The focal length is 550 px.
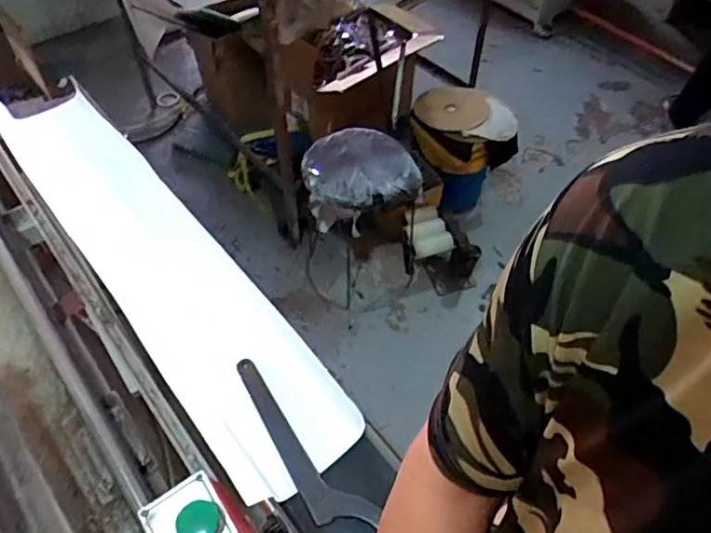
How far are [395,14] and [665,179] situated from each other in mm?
2353

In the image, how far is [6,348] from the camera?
84.3 centimetres

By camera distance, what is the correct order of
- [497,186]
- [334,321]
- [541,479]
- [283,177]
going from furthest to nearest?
[497,186], [283,177], [334,321], [541,479]

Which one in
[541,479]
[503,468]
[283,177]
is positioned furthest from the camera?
[283,177]

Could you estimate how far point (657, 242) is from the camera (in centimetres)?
23.5

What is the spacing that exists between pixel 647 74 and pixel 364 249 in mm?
1358

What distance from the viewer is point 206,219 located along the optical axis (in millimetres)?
1867

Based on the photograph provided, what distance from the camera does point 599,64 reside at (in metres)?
2.252

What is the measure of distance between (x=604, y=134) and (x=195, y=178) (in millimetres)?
1520

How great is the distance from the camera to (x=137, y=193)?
0.911 m

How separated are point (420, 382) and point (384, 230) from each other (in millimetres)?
489

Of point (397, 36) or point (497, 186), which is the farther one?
point (497, 186)

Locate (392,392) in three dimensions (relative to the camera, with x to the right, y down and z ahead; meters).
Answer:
(0.104, 0.351, 1.542)

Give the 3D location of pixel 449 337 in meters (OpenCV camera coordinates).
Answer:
(0.277, 0.210, 1.634)

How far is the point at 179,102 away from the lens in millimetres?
2245

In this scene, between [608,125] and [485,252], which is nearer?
[485,252]

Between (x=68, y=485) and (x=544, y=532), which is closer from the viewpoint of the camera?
(x=544, y=532)

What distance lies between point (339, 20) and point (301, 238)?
2.430 feet

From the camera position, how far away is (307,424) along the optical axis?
709mm

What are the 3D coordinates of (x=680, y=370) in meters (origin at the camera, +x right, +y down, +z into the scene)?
(0.139, 0.044, 0.236)

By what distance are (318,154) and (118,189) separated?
65.5 centimetres

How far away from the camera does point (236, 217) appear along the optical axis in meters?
1.836

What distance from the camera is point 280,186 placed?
1.802 m
